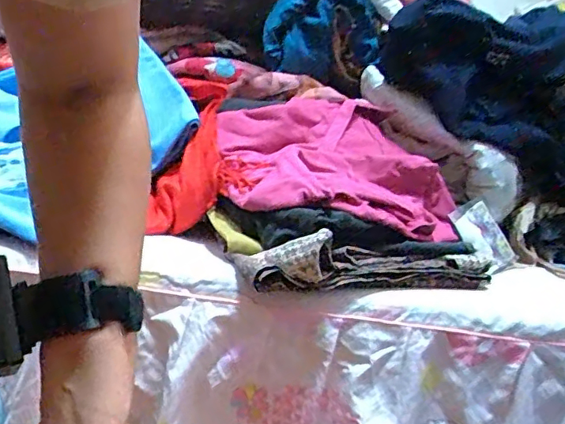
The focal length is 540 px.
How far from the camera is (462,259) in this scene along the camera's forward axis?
58.5 cm

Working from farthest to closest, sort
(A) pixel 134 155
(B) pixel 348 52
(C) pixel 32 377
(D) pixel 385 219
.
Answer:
(B) pixel 348 52, (D) pixel 385 219, (C) pixel 32 377, (A) pixel 134 155

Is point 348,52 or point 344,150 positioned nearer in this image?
point 344,150

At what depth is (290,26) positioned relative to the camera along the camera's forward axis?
2.352 feet

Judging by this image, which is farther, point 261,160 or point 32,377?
point 261,160

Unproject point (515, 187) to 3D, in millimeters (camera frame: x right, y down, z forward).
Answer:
(305, -32, 709)

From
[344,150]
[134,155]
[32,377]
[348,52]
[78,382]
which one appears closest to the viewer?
[78,382]

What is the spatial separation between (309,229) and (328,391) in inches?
6.27

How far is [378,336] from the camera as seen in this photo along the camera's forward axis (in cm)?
51.9

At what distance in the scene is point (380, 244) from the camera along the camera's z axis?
0.555m

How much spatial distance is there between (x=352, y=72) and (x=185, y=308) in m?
0.430

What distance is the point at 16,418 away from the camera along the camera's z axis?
50.4 centimetres

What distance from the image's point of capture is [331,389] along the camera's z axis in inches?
20.62

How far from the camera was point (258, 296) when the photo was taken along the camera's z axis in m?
0.512

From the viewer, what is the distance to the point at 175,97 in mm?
656

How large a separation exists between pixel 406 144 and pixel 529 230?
0.202 metres

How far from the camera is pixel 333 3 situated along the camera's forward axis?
72.7 cm

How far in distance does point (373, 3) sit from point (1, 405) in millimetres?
662

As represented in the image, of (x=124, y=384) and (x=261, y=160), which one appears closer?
(x=124, y=384)

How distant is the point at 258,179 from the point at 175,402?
23.4 cm

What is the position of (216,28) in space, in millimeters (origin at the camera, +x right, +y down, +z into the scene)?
(-99, -273, 806)

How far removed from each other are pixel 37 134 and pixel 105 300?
0.372 ft

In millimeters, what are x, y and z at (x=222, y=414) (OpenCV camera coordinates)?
(-59, 200, 536)
